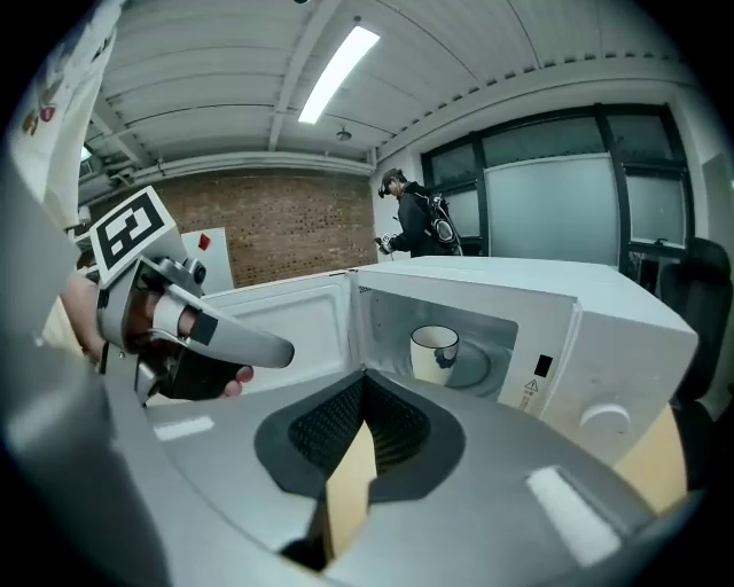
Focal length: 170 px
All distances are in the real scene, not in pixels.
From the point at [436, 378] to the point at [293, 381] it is 281mm.
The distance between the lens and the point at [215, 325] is 82mm.
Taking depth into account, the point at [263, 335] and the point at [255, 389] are 293mm apart.
